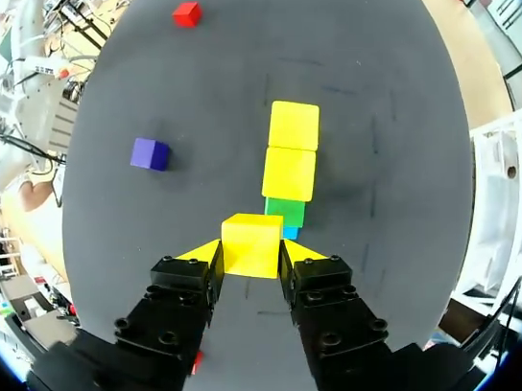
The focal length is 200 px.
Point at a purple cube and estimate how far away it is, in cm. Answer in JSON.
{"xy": [151, 153], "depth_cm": 18.9}
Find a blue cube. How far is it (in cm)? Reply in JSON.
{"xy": [289, 232], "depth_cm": 17.0}
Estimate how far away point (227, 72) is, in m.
0.23
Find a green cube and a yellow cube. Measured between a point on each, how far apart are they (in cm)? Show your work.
Green cube: at (292, 209), depth ≈ 14.2 cm
Yellow cube: at (294, 123), depth ≈ 12.1 cm
Offset in the image plane ≈ 5.7 cm
Depth offset = 14.2 - 12.1 = 2.1 cm
Distance = √(offset in the image plane² + depth offset²) = √(5.7² + 2.1²) = 6.1 cm
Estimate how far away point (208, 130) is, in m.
0.22
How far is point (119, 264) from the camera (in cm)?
20.9
